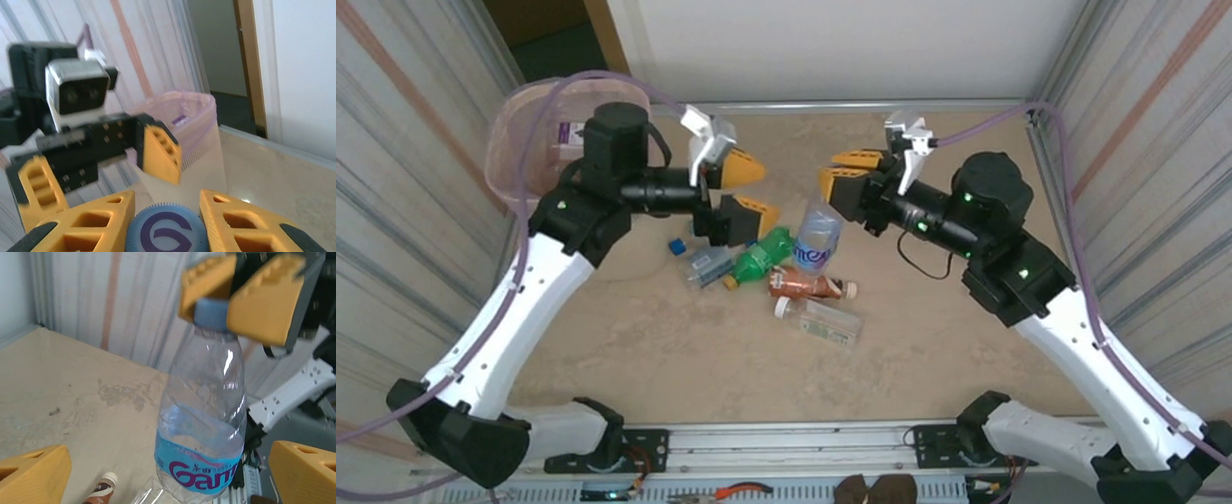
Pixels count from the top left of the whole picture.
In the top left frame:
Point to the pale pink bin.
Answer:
(195, 122)

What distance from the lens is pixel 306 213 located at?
0.50m

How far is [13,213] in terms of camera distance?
67.1 cm

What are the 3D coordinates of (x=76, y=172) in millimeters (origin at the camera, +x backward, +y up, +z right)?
(-207, -48, -90)

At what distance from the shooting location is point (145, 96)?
0.81 metres

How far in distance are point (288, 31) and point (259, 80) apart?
0.639 ft

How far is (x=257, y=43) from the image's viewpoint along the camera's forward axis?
0.69m

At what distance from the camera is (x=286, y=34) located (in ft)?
1.98

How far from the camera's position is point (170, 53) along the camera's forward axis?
82.1cm

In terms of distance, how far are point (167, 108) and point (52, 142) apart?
490mm

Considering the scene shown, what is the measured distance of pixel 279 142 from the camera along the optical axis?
82.7 cm

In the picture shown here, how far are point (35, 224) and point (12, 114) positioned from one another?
0.576ft

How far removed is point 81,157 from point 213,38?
288.5 cm

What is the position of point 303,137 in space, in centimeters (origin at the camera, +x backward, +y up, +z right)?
(-72.2, -4.6, 48.2)

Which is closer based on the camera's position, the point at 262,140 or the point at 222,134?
the point at 262,140

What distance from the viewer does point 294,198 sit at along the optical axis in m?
0.54

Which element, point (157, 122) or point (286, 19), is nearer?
point (157, 122)

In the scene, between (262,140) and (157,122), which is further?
(262,140)
